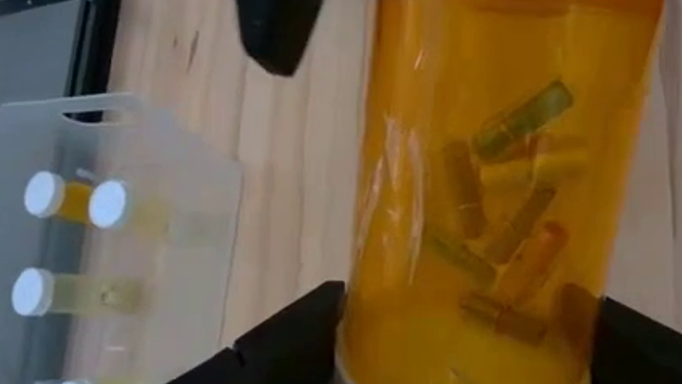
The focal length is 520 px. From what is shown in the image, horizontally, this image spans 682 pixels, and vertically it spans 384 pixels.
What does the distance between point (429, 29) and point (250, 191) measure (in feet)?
0.914

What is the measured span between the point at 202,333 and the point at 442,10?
0.296 metres

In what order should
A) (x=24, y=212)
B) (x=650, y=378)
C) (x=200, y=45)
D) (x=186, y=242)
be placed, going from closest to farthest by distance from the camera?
(x=650, y=378) < (x=186, y=242) < (x=24, y=212) < (x=200, y=45)

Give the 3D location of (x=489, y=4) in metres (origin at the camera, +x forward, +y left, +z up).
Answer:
(0.065, -0.019, 0.024)

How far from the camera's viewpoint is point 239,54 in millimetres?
373

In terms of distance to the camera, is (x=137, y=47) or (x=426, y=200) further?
(x=137, y=47)

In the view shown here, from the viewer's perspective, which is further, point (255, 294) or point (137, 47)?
point (137, 47)

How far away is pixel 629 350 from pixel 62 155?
0.371m

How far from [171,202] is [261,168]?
6.1cm

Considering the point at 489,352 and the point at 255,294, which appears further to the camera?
the point at 255,294

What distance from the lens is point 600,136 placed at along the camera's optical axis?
67mm

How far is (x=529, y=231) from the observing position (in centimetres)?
6.6

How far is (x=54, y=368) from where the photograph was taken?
0.376 m

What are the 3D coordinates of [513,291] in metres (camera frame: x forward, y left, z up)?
(0.067, -0.023, -0.013)

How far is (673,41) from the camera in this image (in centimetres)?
23.7

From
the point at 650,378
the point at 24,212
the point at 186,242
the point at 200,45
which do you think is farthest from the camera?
the point at 200,45

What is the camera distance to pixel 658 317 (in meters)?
0.212

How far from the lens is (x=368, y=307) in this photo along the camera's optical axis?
2.95 inches

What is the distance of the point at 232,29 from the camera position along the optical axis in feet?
1.251

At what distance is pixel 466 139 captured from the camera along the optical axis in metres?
0.067

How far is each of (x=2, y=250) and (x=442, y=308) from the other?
13.68 inches

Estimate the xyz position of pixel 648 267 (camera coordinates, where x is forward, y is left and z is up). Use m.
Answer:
(0.218, -0.139, -0.034)
